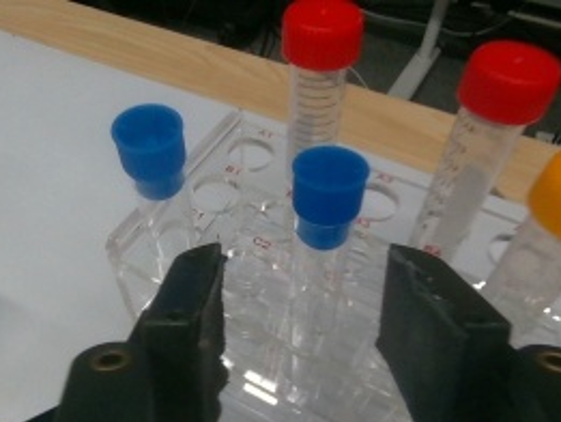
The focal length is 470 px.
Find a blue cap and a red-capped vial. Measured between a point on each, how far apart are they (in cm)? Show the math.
Blue cap: at (149, 138), depth ≈ 10.5 cm
Red-capped vial: at (510, 85), depth ≈ 10.5 cm
Offset across the image ≈ 8.3 cm
Depth offset = 10.5 - 10.5 = 0.0 cm
Straight-line distance = sqrt(offset across the image^2 + depth offset^2) = sqrt(8.3^2 + 0.0^2) = 8.3 cm
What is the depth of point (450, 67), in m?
1.50
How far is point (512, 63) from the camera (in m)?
0.11
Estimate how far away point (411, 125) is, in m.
0.33
